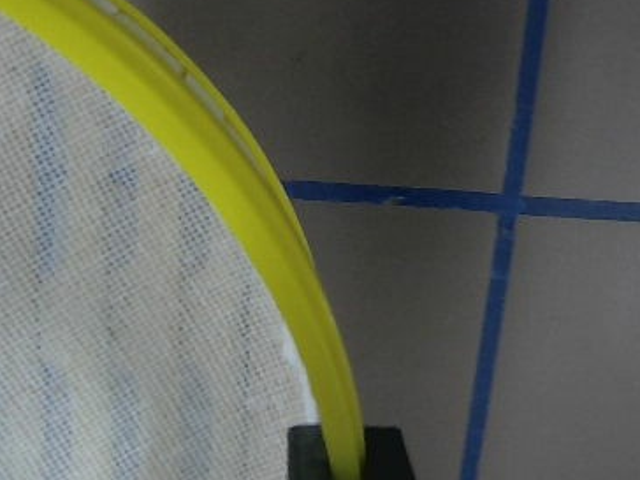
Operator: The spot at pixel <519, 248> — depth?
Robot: About 0.427m.
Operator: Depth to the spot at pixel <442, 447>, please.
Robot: 0.459m, roughly.
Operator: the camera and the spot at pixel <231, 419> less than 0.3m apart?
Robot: Yes.
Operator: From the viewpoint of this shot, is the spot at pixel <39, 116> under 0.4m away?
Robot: Yes.
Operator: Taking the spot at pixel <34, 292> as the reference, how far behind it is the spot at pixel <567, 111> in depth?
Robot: It's 0.232m farther away.
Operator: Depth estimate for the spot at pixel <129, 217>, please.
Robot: 0.165m or so.
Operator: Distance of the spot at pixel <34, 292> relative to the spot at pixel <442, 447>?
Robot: About 0.327m apart.
